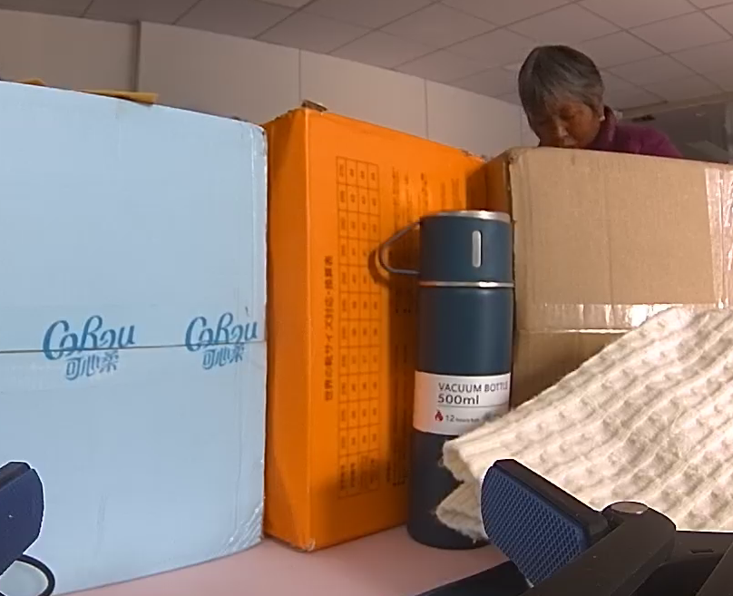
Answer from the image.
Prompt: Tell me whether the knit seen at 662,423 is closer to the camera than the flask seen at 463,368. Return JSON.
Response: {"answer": true}

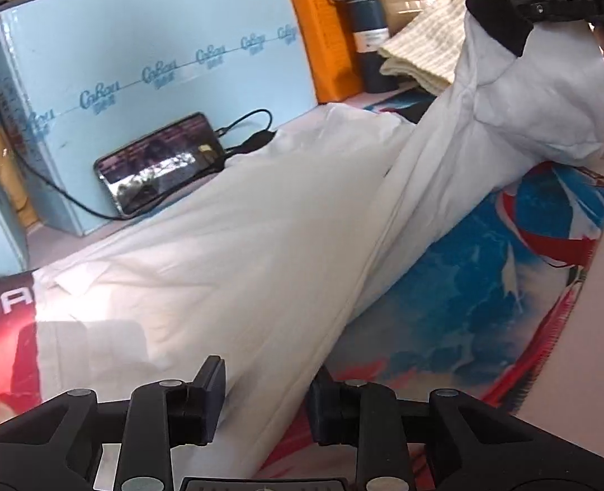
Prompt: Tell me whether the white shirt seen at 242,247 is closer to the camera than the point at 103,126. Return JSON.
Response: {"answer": true}

